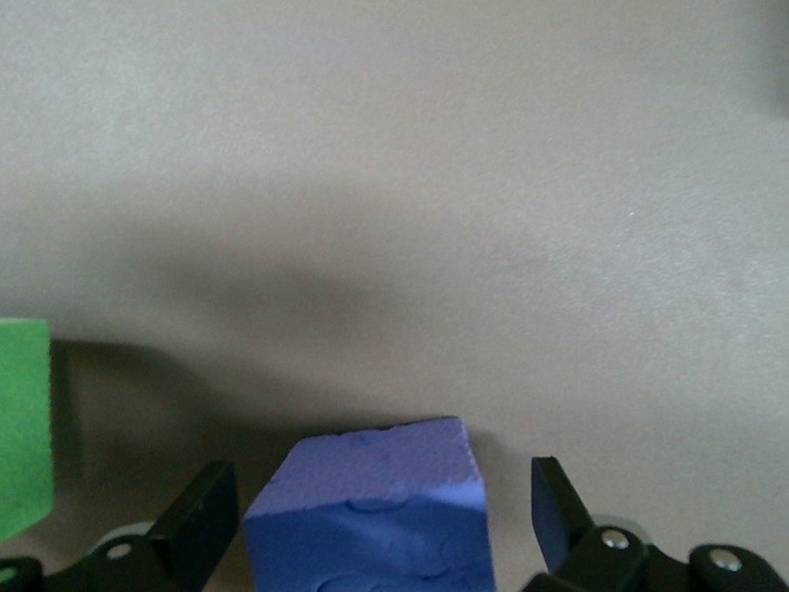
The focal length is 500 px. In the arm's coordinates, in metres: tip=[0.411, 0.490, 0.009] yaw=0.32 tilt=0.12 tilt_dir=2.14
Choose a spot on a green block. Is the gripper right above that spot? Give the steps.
Green block: pixel (24, 438)
Where the gripper would land: (385, 465)
Offset right in the picture ≈ -0.107 m
Offset up in the picture ≈ 0.015 m
Picture right, in the arm's axes = (cos(yaw), sin(yaw)) = (cos(0.32), sin(0.32)) = (0.949, 0.315)
Picture up, in the arm's axes = (-sin(yaw), cos(yaw)) = (-0.315, 0.949)
Move = offset right * picture right + offset up * picture up = -0.107 * (0.949, 0.315) + 0.015 * (-0.315, 0.949) = (-0.106, -0.019) m
Target = tip + move = (0.411, 0.490) + (-0.106, -0.019) = (0.305, 0.471) m
Length of the move = sqrt((-0.106)^2 + (-0.019)^2) = 0.108 m
Lined up (within 0.02 m)? 0.108 >= 0.02, so no
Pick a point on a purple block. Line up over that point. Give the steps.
Purple block: pixel (378, 521)
Where the gripper would land: (385, 465)
Offset right in the picture ≈ 0.002 m
Offset up in the picture ≈ 0.003 m
Picture right, in the arm's axes = (cos(yaw), sin(yaw)) = (cos(0.32), sin(0.32)) = (0.949, 0.315)
Picture up, in the arm's axes = (-sin(yaw), cos(yaw)) = (-0.315, 0.949)
Move = offset right * picture right + offset up * picture up = 0.002 * (0.949, 0.315) + 0.003 * (-0.315, 0.949) = (0.001, 0.003) m
Target = tip + move = (0.411, 0.490) + (0.001, 0.003) = (0.412, 0.493) m
Length of the move = sqrt(0.001^2 + 0.003^2) = 0.003 m
Lined up already (within 0.02 m)? 0.003 < 0.02, so yes
